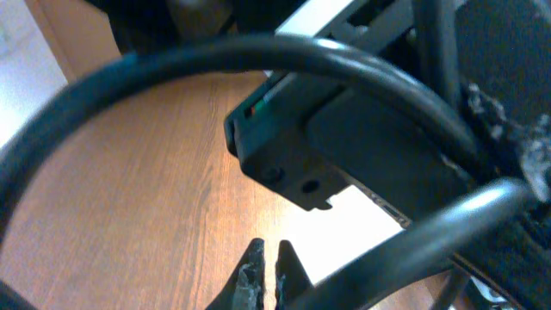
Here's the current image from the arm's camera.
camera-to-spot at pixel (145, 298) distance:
33.4cm
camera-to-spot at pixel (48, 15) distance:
65.6cm
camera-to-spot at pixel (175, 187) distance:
47.1cm
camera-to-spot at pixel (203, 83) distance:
75.5cm
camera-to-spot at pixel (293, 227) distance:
41.0cm
